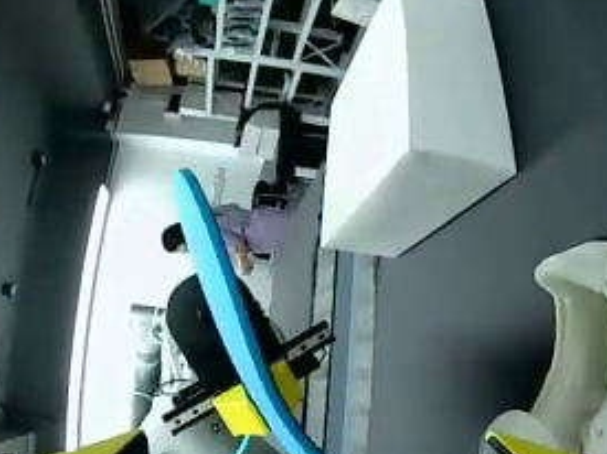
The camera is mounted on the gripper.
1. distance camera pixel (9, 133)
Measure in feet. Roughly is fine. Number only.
12
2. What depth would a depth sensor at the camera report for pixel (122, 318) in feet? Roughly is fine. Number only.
15
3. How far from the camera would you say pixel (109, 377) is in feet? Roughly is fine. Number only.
14
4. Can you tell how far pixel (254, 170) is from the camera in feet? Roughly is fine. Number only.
16
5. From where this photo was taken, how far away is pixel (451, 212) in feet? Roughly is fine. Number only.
2
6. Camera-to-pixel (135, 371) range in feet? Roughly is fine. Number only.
5
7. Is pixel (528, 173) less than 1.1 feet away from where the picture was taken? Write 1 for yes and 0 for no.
0
